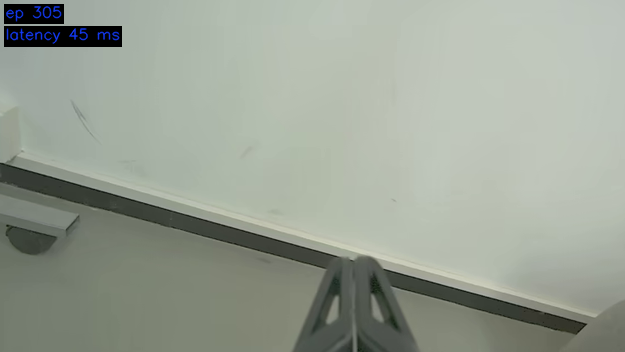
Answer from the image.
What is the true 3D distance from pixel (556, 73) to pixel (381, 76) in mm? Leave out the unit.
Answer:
262
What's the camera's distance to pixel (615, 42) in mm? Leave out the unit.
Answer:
578
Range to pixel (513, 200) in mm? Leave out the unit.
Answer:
713
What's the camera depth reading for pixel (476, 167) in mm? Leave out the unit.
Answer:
689
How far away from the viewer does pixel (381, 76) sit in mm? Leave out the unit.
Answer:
634
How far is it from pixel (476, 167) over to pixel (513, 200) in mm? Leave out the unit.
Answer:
105
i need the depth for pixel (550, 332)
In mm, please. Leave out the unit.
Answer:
849
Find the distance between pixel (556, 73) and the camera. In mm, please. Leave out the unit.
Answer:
607
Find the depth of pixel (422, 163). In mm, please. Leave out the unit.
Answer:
693
